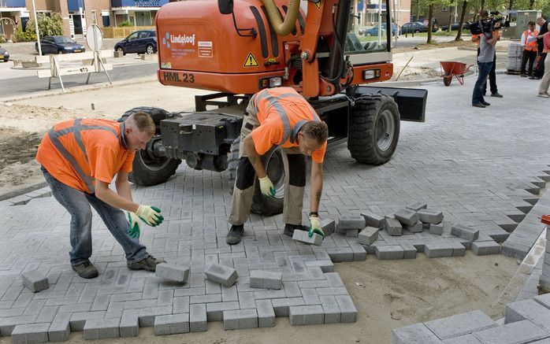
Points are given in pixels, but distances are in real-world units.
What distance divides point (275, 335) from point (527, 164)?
18.6 ft

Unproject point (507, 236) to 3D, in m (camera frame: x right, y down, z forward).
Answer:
(2.45, 0.68, 5.38)

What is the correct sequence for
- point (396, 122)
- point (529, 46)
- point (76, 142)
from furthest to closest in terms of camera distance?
1. point (529, 46)
2. point (396, 122)
3. point (76, 142)

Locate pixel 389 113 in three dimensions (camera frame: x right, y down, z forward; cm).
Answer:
(178, -91, 794)

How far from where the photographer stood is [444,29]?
5953 centimetres

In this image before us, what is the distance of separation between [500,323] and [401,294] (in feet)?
2.94

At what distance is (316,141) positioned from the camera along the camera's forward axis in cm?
419

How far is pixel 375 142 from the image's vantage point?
24.8 feet

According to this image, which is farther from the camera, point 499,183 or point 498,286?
point 499,183

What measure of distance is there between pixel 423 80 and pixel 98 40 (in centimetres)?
1161

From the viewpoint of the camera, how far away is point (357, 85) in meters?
7.97

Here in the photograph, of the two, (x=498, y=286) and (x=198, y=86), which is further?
(x=198, y=86)

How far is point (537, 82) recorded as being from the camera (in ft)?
53.8

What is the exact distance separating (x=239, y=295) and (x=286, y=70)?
11.4ft

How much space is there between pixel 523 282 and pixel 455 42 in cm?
3487

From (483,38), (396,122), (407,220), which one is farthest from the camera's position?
(483,38)

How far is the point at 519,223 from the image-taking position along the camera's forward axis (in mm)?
5703

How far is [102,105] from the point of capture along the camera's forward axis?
546 inches

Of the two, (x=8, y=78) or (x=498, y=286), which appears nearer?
(x=498, y=286)

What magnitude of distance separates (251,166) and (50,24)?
1743 inches

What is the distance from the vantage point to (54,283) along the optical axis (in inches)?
173

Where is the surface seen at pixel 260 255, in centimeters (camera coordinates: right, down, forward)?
(-14, 80, 490)

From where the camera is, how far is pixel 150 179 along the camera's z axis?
22.7 ft
